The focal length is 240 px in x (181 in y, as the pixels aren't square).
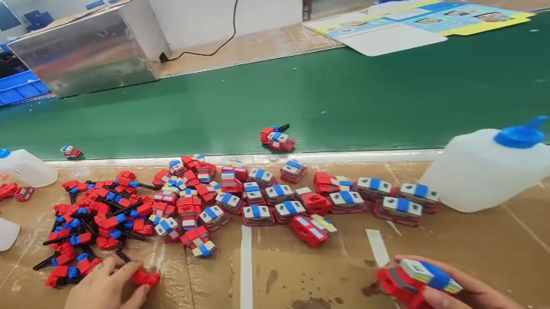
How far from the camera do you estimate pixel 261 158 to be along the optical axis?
0.57m

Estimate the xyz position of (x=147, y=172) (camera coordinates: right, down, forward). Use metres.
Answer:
(-0.295, 0.071, 0.548)

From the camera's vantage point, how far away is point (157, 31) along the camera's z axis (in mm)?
922

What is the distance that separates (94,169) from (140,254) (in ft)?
1.04

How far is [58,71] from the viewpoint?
1348mm

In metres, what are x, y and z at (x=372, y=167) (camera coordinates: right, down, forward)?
(0.158, 0.025, 0.563)

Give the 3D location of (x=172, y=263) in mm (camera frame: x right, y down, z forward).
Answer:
(-164, 244, 413)

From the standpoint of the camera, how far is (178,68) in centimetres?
102.7

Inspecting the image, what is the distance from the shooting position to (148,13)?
2.783ft

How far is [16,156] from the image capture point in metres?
0.41

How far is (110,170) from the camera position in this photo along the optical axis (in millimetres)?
544

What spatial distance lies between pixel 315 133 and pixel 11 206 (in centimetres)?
146.8

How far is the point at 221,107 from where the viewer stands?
1497 mm

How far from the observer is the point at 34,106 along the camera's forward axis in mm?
942

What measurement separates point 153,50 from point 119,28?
0.20 meters

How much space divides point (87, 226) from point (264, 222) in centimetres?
33.2
